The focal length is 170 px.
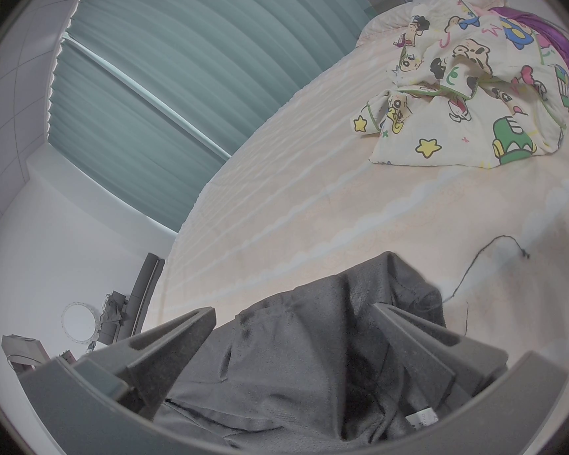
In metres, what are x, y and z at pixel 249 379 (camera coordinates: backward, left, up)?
(-0.131, 0.035, -0.146)

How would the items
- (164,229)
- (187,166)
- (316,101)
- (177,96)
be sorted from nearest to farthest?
(316,101) → (177,96) → (187,166) → (164,229)

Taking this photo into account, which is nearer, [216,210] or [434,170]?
[434,170]

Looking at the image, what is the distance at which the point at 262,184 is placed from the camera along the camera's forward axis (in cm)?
38.3

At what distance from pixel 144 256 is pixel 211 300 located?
236.0 cm

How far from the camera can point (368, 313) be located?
0.337ft

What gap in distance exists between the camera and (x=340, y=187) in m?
0.20

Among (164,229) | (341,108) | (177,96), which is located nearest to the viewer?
(341,108)

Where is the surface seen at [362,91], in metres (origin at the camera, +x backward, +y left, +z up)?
(-0.286, -0.166, 0.292)

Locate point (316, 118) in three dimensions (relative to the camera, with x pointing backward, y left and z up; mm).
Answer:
(-375, -79, 268)

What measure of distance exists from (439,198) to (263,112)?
1.43 m

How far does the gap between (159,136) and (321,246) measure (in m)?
1.84

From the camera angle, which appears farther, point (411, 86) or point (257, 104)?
point (257, 104)

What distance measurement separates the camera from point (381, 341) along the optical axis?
0.09m

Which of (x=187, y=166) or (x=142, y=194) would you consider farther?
(x=142, y=194)

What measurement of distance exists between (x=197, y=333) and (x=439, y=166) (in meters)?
0.21

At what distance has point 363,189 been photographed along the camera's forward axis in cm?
16.9

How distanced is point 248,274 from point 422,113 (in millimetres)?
289

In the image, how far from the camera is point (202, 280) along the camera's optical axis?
0.36 m

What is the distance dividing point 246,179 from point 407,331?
1.725 ft

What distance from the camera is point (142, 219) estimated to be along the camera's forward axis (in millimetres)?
1982

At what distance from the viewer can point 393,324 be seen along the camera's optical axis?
2.52 inches

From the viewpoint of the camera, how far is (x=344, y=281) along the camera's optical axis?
0.13 m
